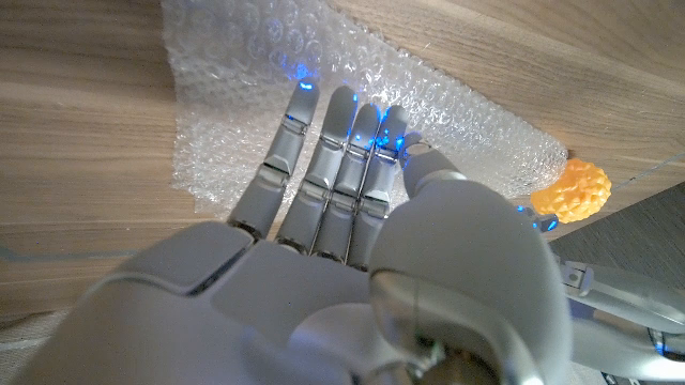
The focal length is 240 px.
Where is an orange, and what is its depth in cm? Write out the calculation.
Pixel: (572, 191)
Edges: (558, 179), (591, 214)
Size in pixels = √((591 - 558)² + (214 - 179)²) = 48 px
Physical size ≈ 6.7 cm
Depth = focal length × physical size / size in pixels = 240 × 6.7 / 48 = 33.5 cm
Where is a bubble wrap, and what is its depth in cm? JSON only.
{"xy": [231, 118], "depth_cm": 20.0}
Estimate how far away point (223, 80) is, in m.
0.17
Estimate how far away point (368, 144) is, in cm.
13.1
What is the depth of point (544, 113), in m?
0.28
